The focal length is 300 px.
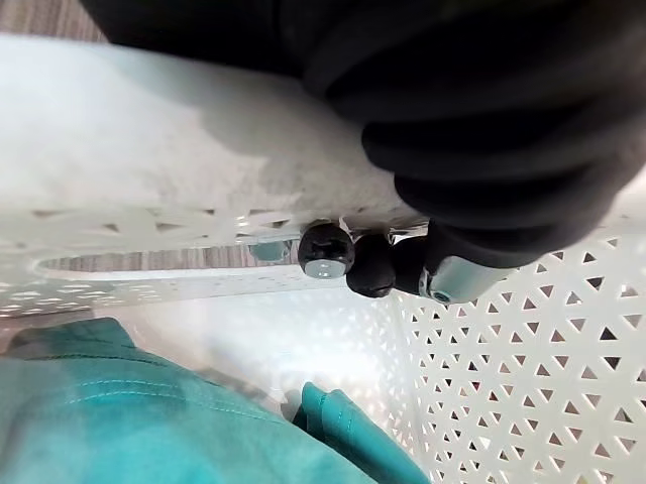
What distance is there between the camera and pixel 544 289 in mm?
139

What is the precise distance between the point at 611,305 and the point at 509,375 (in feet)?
0.199

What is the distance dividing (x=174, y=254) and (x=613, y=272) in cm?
17.1

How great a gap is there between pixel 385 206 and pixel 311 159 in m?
0.030

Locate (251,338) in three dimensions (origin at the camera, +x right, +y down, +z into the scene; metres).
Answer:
(-0.053, 0.058, 0.203)

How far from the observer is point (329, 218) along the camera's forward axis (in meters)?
0.086

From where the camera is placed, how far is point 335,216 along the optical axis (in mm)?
85

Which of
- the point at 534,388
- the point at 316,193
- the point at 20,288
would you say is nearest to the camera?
the point at 316,193

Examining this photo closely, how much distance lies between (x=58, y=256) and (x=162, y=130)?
58 millimetres

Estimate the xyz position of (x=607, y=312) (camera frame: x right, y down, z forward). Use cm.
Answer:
(10.9, 2.4, 12.0)

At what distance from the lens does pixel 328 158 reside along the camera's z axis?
63 millimetres

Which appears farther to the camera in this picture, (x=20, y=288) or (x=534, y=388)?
(x=534, y=388)

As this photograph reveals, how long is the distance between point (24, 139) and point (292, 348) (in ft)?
0.626

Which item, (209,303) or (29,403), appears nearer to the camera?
(29,403)

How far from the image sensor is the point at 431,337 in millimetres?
212

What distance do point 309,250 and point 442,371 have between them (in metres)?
0.163

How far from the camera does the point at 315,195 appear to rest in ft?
0.238

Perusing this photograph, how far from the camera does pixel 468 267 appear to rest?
0.078 meters

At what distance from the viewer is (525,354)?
0.149 m

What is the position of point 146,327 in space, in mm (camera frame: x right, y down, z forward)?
(-107, 44, 178)

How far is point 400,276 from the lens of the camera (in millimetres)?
106

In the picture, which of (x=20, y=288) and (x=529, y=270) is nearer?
(x=20, y=288)

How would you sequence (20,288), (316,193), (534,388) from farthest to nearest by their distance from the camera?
1. (534,388)
2. (20,288)
3. (316,193)
